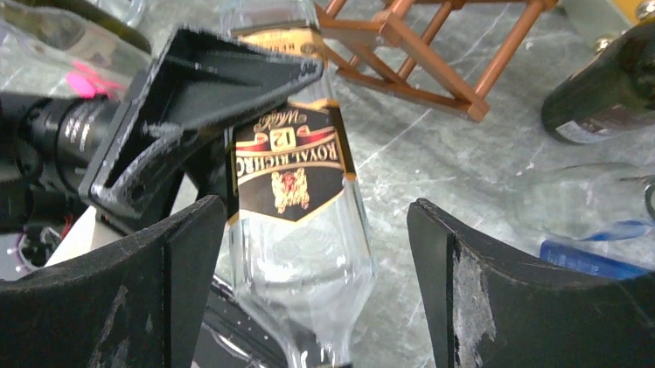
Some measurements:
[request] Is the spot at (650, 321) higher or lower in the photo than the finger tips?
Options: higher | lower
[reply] lower
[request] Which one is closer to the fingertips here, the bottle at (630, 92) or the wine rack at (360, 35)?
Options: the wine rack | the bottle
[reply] the wine rack
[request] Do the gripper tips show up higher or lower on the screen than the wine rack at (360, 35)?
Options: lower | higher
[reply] lower
